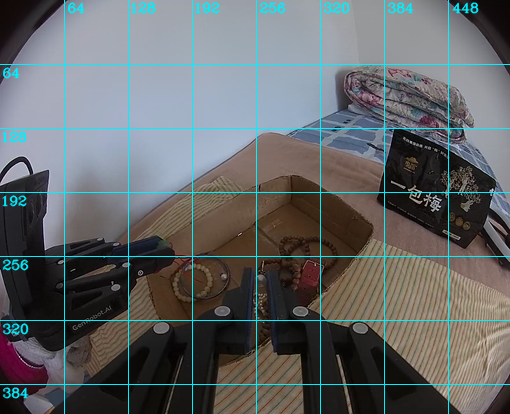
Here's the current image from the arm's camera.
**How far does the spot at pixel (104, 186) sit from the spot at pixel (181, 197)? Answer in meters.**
0.178

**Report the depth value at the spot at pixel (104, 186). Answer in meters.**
0.304

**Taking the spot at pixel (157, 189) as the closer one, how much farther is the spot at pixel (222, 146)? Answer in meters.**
0.086

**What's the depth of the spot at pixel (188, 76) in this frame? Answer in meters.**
0.327

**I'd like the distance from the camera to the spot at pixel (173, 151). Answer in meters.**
0.398

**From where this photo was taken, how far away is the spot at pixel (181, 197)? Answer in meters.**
0.417

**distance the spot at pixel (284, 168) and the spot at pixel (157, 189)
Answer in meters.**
0.301

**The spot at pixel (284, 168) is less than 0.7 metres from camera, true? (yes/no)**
Yes

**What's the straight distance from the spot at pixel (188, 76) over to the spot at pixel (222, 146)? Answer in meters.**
0.211

